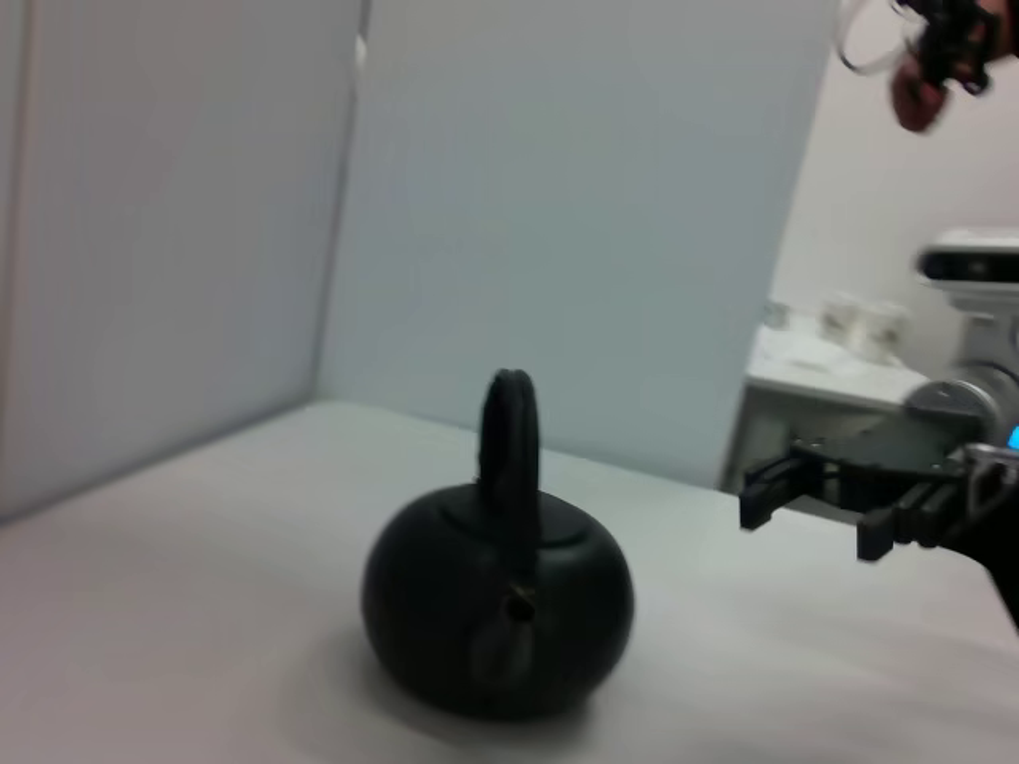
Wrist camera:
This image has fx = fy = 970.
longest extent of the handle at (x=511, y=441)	0.08 m
